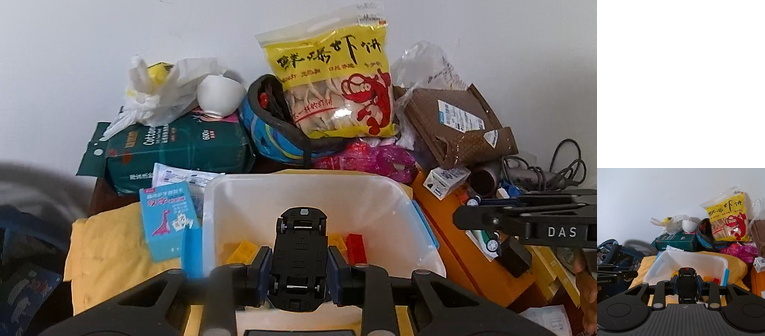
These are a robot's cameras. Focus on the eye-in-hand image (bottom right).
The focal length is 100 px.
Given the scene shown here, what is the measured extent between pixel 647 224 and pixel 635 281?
0.524 meters

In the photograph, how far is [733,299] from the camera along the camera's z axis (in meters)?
0.057

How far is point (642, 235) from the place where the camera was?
90.6cm

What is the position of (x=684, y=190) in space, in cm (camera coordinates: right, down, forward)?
(1.5, -37.8, 51.0)

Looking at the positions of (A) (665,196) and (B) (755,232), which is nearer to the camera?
(B) (755,232)

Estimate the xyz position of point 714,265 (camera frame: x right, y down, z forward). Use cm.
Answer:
(12.3, 4.9, 33.8)

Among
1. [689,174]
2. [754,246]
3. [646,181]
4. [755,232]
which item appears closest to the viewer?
[755,232]

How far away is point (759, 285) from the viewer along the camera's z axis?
0.797ft

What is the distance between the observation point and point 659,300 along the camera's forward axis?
6.2 centimetres

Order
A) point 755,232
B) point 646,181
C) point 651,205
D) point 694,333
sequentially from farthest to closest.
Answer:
point 651,205
point 646,181
point 755,232
point 694,333

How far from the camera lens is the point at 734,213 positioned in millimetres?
373

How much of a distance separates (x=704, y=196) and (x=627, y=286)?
2.812 ft

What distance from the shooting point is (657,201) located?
0.618 m

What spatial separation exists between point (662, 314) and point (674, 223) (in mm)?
562

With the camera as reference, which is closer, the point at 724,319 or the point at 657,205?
the point at 724,319

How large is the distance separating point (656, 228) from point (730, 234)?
60.6cm

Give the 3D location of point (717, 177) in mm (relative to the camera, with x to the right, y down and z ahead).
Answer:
(188, -409, 379)

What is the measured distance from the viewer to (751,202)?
374 millimetres

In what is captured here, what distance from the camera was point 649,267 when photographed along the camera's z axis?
0.532 meters

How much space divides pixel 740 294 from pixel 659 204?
717 millimetres

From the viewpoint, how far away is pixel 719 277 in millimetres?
356

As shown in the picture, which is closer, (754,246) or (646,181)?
(754,246)

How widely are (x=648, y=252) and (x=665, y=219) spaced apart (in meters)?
0.624
